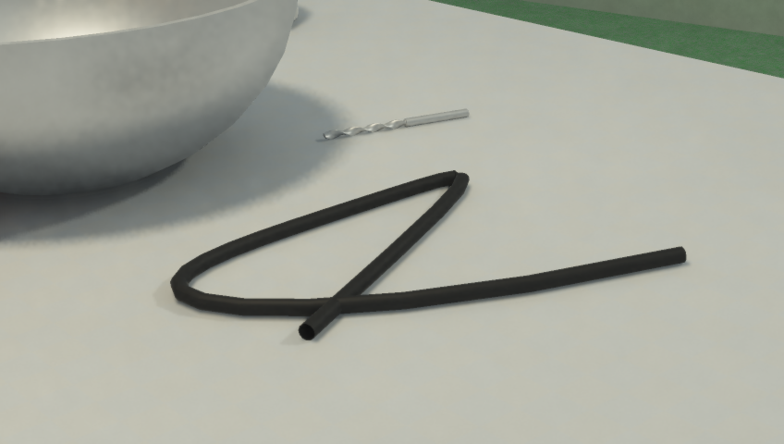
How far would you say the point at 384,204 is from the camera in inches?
17.73

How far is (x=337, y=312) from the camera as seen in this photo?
0.37 m

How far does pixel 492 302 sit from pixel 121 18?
268 millimetres

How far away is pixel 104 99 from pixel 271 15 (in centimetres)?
7.0

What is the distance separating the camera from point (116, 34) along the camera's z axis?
0.41 metres

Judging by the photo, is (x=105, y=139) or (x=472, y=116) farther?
(x=472, y=116)

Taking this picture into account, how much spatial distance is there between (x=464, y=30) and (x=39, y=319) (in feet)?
1.17

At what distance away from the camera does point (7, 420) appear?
32.5cm

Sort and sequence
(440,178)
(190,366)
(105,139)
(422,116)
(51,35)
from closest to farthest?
(190,366), (105,139), (440,178), (422,116), (51,35)

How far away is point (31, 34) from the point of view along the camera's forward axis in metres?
0.56

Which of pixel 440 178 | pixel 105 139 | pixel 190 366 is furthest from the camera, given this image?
pixel 440 178

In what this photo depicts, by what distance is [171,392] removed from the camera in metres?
0.34

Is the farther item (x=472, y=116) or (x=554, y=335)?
(x=472, y=116)

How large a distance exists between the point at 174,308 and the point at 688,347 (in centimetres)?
14.7

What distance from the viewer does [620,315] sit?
36.5 cm

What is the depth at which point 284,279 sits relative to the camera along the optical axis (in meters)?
0.40

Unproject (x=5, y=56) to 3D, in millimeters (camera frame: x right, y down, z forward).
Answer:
(-119, -51, 401)

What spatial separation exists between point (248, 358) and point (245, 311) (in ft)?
0.08

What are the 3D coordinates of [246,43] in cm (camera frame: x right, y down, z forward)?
(-5.0, -6.1, 44.4)

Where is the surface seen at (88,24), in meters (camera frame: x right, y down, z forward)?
(-0.133, -0.087, 0.571)

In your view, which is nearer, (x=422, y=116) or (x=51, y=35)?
(x=422, y=116)

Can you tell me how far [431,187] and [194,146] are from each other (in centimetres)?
8.7

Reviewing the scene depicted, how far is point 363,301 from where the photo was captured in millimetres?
371
